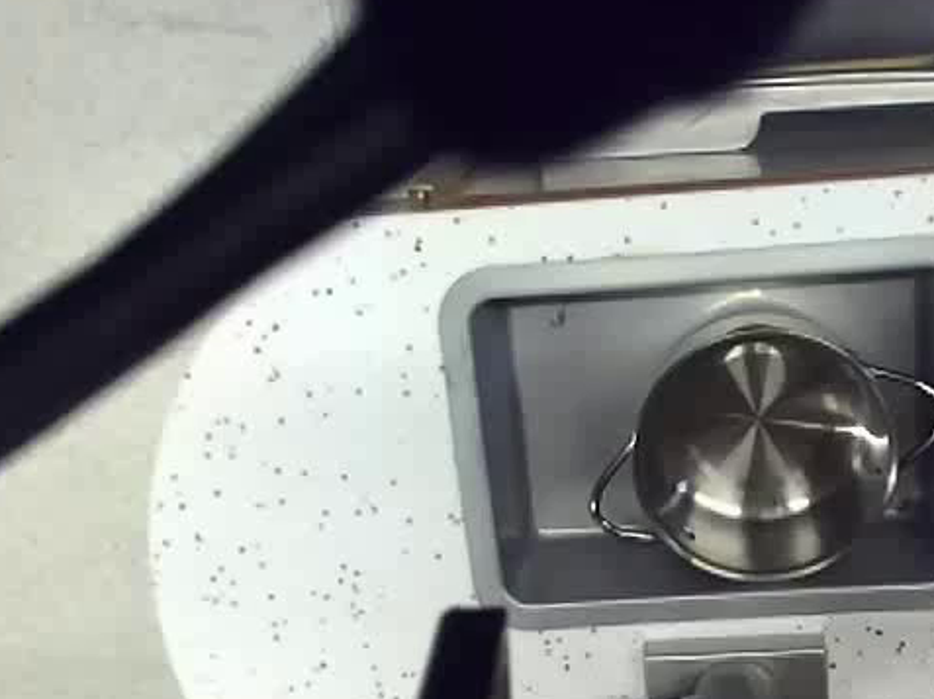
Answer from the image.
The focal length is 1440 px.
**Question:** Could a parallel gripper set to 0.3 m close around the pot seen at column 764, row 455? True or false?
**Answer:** true

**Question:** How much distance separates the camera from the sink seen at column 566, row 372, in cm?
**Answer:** 72.9 cm, roughly.

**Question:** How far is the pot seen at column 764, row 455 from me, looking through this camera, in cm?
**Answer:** 70.6 cm.

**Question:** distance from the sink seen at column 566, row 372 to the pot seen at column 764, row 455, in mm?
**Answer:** Somewhere around 110 mm.

